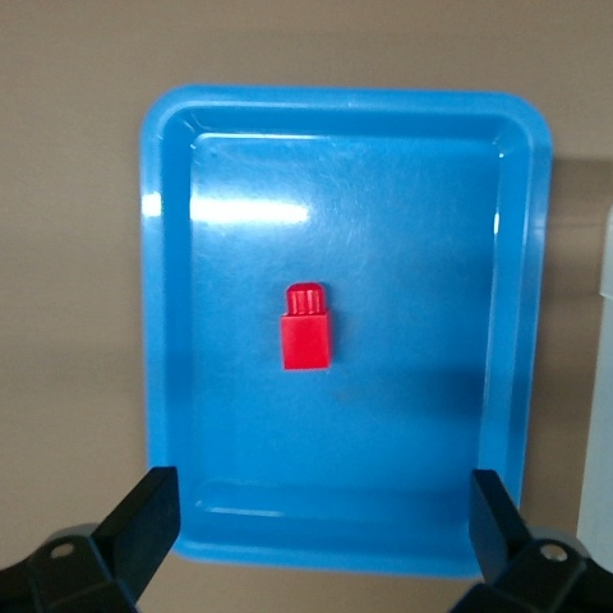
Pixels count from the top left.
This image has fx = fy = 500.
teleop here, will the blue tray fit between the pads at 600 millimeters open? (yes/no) yes
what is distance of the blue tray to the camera 353 millimeters
